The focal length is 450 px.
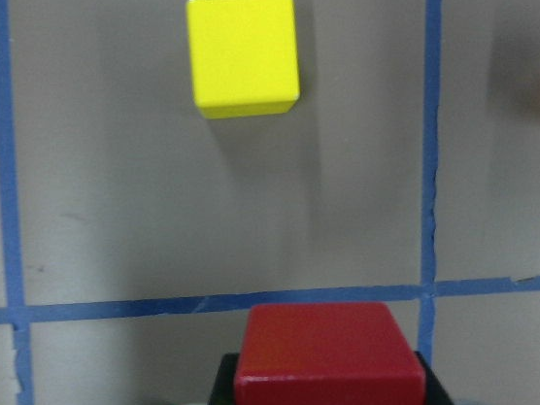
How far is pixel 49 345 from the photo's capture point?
26.0cm

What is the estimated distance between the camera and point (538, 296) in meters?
0.277

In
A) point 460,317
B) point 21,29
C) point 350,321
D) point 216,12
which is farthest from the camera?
point 460,317

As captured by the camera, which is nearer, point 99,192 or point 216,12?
point 216,12

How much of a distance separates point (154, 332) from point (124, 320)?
0.019 meters

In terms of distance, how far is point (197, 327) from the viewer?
265 millimetres

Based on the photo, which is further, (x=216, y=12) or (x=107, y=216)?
(x=107, y=216)

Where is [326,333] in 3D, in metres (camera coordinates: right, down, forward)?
(0.018, 0.042, 0.141)

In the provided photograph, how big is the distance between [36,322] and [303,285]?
15.5cm

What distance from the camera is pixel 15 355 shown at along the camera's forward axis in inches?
10.23

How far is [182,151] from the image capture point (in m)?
0.259

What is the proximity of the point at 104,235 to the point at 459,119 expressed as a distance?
21.9cm

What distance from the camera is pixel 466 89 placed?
0.267 metres

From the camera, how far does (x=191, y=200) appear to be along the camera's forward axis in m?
0.261

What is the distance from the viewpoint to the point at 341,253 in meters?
0.267

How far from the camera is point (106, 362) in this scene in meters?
0.263

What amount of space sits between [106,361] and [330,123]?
0.190m

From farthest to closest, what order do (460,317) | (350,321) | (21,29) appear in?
1. (460,317)
2. (21,29)
3. (350,321)

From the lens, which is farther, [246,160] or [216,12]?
[246,160]

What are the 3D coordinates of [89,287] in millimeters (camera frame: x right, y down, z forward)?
(-103, 49, 260)

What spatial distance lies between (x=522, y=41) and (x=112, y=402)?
324 mm

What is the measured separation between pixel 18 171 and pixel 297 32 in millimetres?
174

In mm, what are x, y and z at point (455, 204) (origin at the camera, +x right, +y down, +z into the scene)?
(113, 1, 270)
